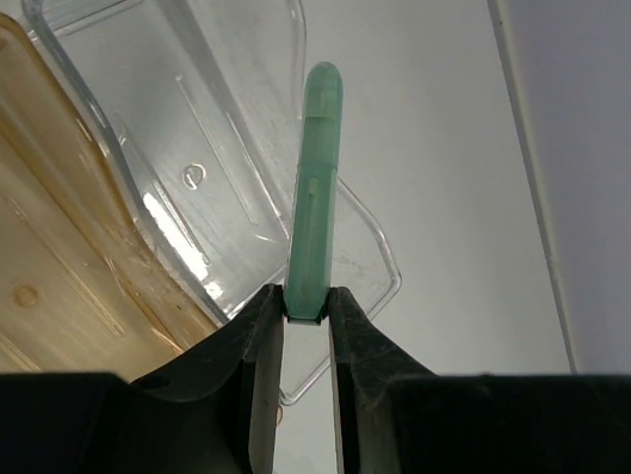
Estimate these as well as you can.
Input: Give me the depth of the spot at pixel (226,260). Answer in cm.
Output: 22.8
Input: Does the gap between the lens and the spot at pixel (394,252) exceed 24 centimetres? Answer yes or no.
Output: Yes.
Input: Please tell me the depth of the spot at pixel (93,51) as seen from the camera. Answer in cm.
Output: 17.4
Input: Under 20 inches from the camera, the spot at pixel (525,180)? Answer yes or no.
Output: Yes.
